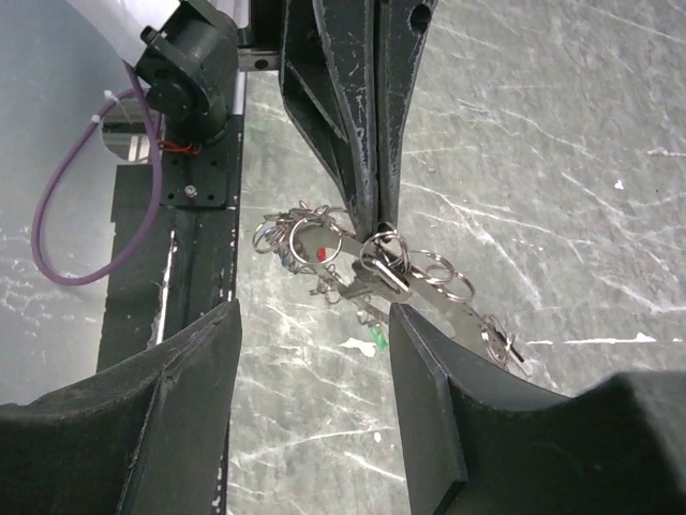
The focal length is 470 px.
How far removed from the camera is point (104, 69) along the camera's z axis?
1.699 feet

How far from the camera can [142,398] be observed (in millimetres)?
75

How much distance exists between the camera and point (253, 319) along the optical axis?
449mm

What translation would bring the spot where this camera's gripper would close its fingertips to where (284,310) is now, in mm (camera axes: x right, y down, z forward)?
(-49, 34, 306)

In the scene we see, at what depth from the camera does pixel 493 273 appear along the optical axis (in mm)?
491

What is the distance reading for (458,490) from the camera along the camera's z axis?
7.1 cm

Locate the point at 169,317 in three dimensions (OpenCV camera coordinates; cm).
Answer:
(-16.5, 5.6, 43.7)

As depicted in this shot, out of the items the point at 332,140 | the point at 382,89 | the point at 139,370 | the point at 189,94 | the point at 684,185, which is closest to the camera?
the point at 139,370

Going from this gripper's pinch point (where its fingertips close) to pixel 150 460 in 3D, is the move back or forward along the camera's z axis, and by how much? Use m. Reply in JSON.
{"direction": "back", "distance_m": 0.076}

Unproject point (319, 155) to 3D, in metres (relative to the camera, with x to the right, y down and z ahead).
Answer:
(-0.010, -0.045, 0.203)

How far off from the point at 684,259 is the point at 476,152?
258mm

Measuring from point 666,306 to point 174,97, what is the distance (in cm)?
53.5

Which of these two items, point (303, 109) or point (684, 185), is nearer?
point (303, 109)

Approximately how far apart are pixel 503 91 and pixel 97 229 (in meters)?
0.49

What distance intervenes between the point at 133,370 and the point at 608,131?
0.62 m

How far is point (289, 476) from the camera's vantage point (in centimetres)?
40.8

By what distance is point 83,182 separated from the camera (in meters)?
0.47

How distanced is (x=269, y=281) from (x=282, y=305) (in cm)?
2.7

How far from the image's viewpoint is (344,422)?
42.7 cm

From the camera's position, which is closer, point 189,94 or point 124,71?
point 189,94

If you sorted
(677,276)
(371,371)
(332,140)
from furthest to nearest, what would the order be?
(677,276) → (371,371) → (332,140)

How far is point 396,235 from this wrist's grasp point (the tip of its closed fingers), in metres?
0.05

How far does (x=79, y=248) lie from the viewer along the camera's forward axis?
45.0cm

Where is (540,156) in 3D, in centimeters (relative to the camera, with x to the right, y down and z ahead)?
(23.0, -11.8, 54.5)

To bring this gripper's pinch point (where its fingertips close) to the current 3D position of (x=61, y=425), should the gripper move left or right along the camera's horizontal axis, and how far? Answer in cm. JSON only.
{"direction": "left", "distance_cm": 2.2}

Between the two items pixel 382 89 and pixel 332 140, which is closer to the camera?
pixel 382 89
